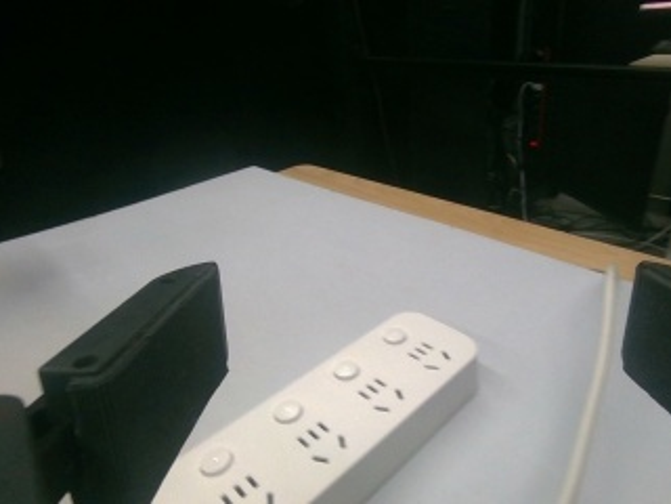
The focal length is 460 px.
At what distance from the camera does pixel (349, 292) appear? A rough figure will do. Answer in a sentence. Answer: In camera coordinates, pixel (349, 292) has a depth of 41 cm.
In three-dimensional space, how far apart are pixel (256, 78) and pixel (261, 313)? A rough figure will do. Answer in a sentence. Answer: The 3D distance between pixel (256, 78) and pixel (261, 313) comes to 112 cm.
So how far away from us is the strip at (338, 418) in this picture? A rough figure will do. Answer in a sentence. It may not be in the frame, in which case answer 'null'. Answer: The camera sees the strip at (338, 418) at a depth of 24 cm.
